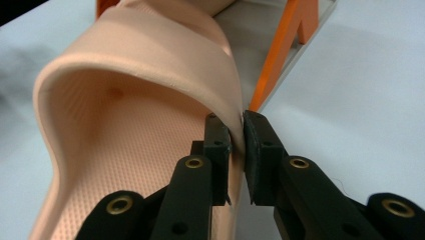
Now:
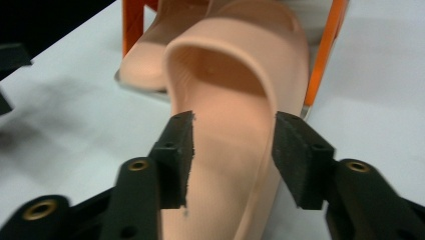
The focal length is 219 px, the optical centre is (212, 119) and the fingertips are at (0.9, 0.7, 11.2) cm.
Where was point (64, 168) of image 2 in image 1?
[19, 137]
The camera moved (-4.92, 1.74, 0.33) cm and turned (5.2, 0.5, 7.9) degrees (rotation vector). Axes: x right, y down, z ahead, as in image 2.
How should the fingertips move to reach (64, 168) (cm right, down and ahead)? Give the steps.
Same point in image 1: (19, 137)
Lens distortion: small
With the camera's turn undone = (19, 137) rotated by (-5.2, -0.5, -7.9) degrees = (18, 185)
Disparity in x = 18 - 64 = -46 px
Pixels from centre = 18 - 212 = -194 px
Depth = (focal length * move right - pixels from centre * move ahead) / disparity = (219 * (-4.92) - (-194) * 0.33) / (-46) = (-1077.48 - (-64.02)) / (-46) = -1013.46 / (-46) = 22.0 cm
Right of the camera = (x - centre x) * depth / focal length = (64 - 212) * 22.0 / 219 = -14.9 cm
Down from the camera = (y - centre y) * depth / focal length = (168 - 119) * 22.0 / 219 = 4.9 cm
From the fingertips = (right, down, depth) - fingertips = (-14.9, 4.9, 22.0) - (0.9, 0.7, 11.2) = (-15.8, 4.2, 10.8) cm
Would the fingertips close on that exact spot? no
